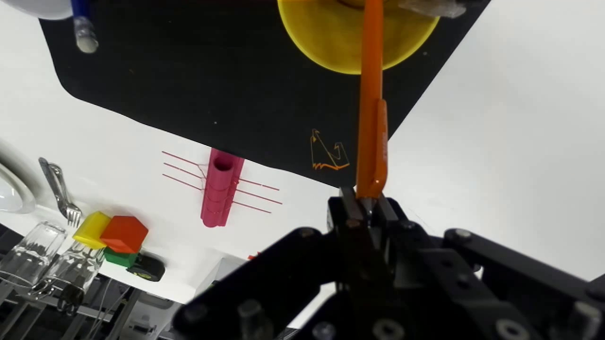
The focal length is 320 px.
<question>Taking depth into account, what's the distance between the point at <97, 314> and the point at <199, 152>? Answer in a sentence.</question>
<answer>The distance from the point at <97, 314> to the point at <199, 152> is 312.3 centimetres.</answer>
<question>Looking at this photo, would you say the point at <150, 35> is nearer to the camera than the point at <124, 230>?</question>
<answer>yes</answer>
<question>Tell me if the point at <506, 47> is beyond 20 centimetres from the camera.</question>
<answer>yes</answer>
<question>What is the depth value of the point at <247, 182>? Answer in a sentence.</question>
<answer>From the viewpoint of this photo, the point at <247, 182> is 44.9 centimetres away.</answer>
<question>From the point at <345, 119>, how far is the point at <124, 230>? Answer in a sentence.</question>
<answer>The distance from the point at <345, 119> to the point at <124, 230> is 47.1 centimetres.</answer>
